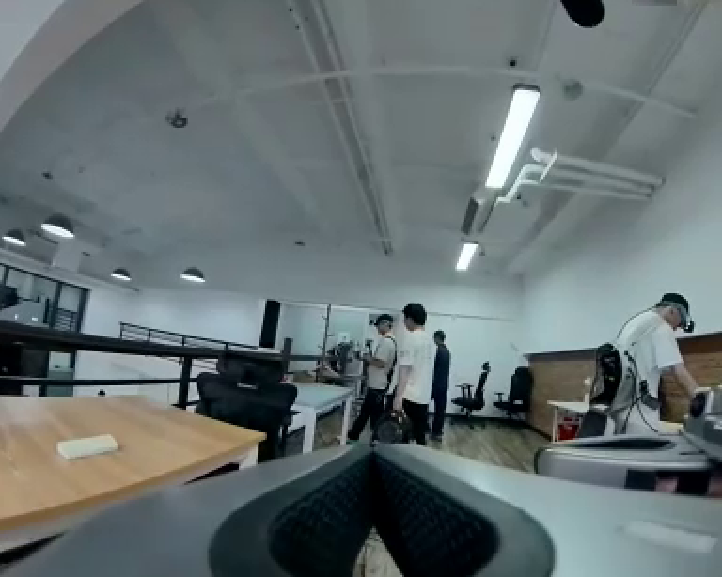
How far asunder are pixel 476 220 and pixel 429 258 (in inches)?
100.80

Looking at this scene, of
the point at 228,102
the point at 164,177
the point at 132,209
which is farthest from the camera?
the point at 132,209

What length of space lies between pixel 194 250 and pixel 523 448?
24.915 feet

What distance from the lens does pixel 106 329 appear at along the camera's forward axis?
511.5cm

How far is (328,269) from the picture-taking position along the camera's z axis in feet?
19.607

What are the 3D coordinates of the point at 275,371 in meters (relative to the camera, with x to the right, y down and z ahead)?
(-0.436, 0.418, 1.372)

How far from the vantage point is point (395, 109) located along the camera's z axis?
8.456ft

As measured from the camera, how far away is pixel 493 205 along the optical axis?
2.897 meters

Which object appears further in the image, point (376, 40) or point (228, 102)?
point (228, 102)

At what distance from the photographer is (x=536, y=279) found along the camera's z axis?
4907mm

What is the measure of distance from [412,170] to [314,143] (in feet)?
4.115

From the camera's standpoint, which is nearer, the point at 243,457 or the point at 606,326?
the point at 243,457

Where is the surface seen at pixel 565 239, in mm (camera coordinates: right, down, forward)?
(3324, -835, 3999)

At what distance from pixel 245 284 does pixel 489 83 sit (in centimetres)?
562.0

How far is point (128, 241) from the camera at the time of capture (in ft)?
18.004

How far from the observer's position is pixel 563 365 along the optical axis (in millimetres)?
3836

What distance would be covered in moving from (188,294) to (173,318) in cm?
66.8

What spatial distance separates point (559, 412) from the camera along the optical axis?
2983 mm

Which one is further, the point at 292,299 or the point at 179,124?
the point at 292,299

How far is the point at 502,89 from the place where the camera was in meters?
2.085

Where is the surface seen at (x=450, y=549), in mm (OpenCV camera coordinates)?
(23, 70, 56)

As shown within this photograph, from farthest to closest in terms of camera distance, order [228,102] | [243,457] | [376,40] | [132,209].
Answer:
[132,209] → [228,102] → [376,40] → [243,457]

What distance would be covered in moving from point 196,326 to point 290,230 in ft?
9.748
